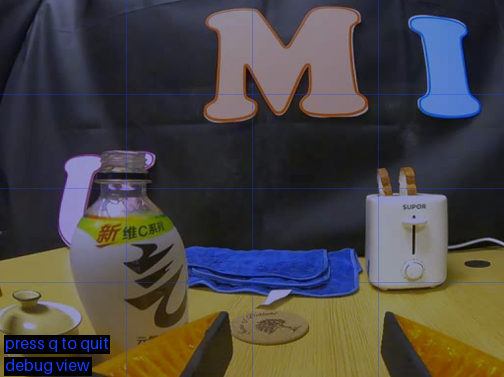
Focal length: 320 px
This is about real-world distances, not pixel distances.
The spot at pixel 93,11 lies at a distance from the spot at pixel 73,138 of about 19.1 inches.
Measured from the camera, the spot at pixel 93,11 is 31.1 inches away.
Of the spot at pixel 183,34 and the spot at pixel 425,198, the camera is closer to the spot at pixel 425,198.
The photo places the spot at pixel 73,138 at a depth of 31.7 inches.
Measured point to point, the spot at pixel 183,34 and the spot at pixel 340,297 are 30.9 inches apart.
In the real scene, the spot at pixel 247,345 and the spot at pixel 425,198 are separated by 13.3 inches, point to point.
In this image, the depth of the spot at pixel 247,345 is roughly 12.4 inches.
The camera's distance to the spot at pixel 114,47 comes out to 30.4 inches.
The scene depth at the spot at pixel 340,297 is 17.7 inches.
